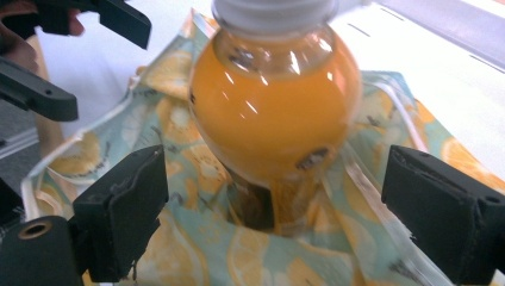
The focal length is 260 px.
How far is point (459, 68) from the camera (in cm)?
25.5
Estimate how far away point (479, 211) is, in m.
0.062
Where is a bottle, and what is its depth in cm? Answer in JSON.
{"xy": [275, 82], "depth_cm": 7.1}
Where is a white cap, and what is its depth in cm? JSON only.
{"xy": [268, 17], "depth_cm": 6.1}
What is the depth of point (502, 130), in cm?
21.2
